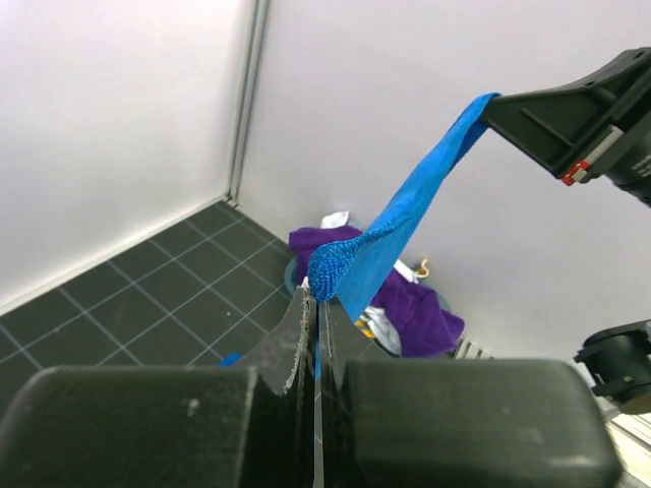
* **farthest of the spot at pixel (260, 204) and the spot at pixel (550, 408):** The spot at pixel (260, 204).
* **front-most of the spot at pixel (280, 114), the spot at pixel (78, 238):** The spot at pixel (78, 238).
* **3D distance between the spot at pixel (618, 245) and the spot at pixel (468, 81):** 386mm.
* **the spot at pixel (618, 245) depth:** 684mm.
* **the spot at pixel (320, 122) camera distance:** 885mm.
